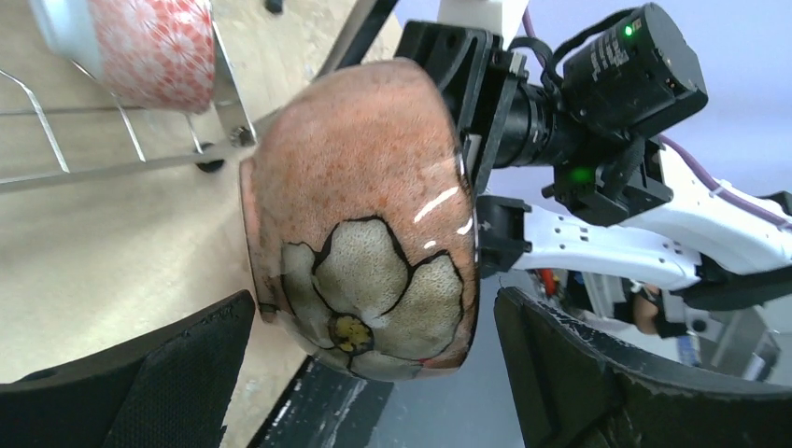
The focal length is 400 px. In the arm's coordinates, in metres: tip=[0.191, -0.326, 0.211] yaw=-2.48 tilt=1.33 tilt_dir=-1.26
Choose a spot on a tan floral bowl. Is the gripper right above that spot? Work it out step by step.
Tan floral bowl: at (359, 203)
Spot straight below the gripper: (138, 321)
Offset right in the picture ≈ -0.029 m, after correcting for the viewing angle (in raw pixels, the point is right of the landing spot)
Offset up in the picture ≈ 0.024 m
Picture right, in the arm's axes = (cos(yaw), sin(yaw)) = (cos(-2.48), sin(-2.48)) = (-0.789, -0.614)
Picture up, in the arm's axes = (-sin(yaw), cos(yaw)) = (0.614, -0.789)
Move = offset right × picture right + offset up × picture up = -0.029 × (-0.789, -0.614) + 0.024 × (0.614, -0.789) = (0.038, -0.001) m
Target = tip + move = (0.191, -0.326) + (0.038, -0.001) = (0.229, -0.327) m
Length of the move = √(0.038² + (-0.001)²) = 0.038 m
Lined up (within 0.02 m)? 0.038 ≥ 0.02, so no
